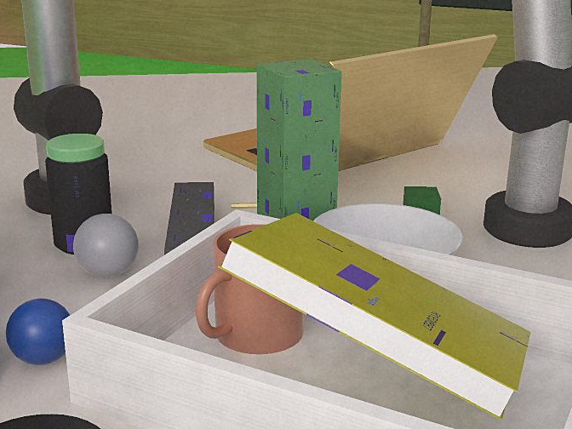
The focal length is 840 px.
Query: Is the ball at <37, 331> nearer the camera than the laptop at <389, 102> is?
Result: yes
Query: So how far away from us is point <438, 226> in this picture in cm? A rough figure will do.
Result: The distance between the lens and point <438, 226> is 93 cm.
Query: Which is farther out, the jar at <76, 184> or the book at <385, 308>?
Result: Between the jar at <76, 184> and the book at <385, 308>, the more distant from the lens is the jar.
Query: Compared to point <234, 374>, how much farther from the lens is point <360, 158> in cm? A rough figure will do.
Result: Subtracting the depth of point <234, 374> from that of point <360, 158> gives 63 cm.
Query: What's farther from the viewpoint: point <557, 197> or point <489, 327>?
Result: Between point <557, 197> and point <489, 327>, the object deeper in the scene is point <557, 197>.
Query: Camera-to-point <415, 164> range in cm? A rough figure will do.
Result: From where the picture was taken, point <415, 164> is about 123 cm away.
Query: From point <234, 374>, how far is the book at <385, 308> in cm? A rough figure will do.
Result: As the crow flies, point <234, 374> to the book at <385, 308> is 11 cm.
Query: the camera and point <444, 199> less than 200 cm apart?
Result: yes
